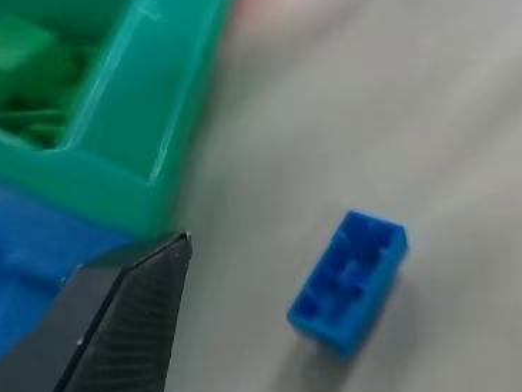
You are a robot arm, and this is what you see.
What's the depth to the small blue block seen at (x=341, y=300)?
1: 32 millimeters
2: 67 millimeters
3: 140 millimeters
3

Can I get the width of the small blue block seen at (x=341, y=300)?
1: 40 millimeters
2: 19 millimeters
2

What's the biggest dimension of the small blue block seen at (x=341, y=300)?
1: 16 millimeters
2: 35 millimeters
2

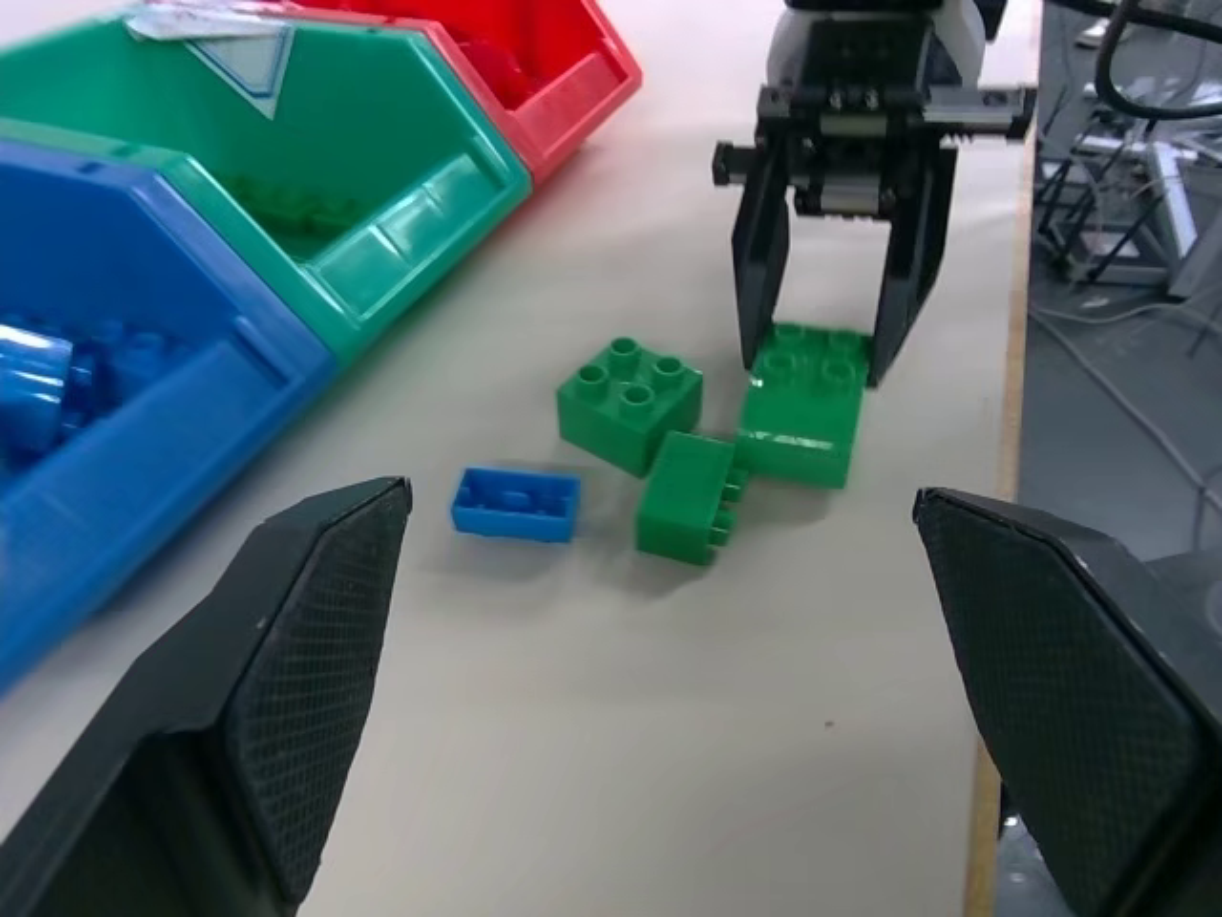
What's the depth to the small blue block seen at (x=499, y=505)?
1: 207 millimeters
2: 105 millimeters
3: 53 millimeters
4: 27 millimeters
1

